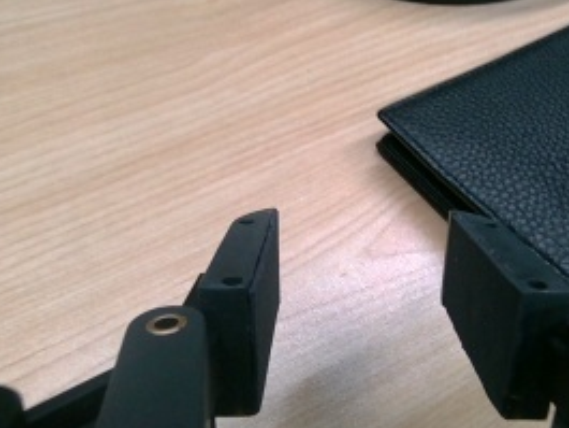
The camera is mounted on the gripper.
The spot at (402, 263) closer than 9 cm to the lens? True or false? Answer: False.
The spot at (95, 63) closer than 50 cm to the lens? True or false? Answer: True.
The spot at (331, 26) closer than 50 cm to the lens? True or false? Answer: True.
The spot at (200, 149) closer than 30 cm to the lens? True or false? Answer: True.
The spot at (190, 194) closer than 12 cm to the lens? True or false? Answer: False.
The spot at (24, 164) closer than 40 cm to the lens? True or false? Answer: True.
